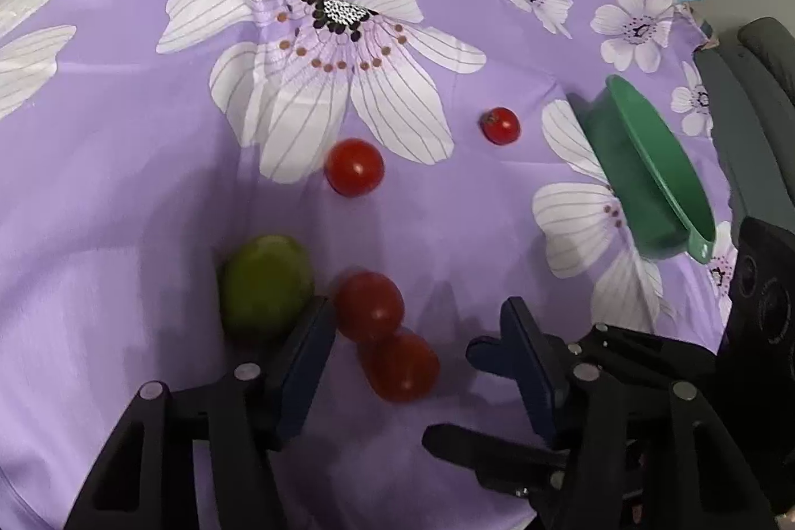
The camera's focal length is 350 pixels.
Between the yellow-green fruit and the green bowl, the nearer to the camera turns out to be the yellow-green fruit.
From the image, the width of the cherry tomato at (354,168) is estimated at 2.8 centimeters.
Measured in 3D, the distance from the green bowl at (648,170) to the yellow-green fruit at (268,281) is 26.8 centimeters.
